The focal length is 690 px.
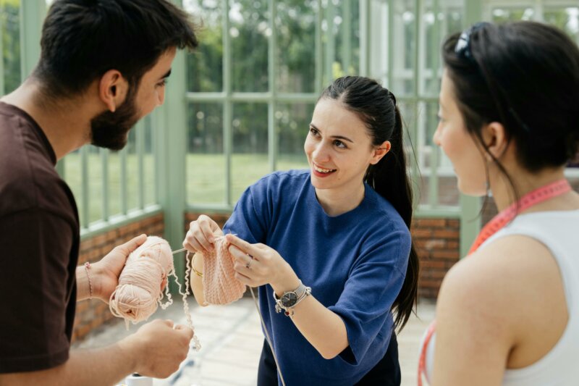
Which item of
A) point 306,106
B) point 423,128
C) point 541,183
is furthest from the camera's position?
point 423,128

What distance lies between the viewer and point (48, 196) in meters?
1.18

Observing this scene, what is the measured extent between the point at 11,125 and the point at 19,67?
319cm

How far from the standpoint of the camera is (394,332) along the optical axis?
2182 mm

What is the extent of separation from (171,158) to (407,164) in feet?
12.7

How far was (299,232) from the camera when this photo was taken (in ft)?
6.65

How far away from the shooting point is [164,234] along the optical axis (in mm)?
5789

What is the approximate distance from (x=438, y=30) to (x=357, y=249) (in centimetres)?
499

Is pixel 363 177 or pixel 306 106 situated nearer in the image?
pixel 363 177

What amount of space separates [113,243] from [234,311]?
1.09 m

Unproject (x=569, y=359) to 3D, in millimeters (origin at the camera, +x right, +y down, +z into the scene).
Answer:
(428, 254, 1046)

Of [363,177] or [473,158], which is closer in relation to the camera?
[473,158]

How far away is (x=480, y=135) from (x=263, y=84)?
5.05 meters

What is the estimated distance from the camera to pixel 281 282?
1.71 meters

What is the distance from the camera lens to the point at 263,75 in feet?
20.0

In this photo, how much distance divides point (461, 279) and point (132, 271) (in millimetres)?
938

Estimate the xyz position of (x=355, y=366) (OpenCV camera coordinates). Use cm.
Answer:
(18, 48, 188)

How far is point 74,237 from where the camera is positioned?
1.28 meters

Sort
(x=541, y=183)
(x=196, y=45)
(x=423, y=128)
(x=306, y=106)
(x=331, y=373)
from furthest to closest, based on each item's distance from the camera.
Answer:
(x=423, y=128) > (x=306, y=106) > (x=331, y=373) > (x=196, y=45) > (x=541, y=183)

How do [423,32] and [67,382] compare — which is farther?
[423,32]

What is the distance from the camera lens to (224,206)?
5.71 meters

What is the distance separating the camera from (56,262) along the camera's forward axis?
3.90 ft

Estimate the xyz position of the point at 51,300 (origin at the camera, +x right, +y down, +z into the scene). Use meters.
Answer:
(-0.41, 0.19, 1.18)
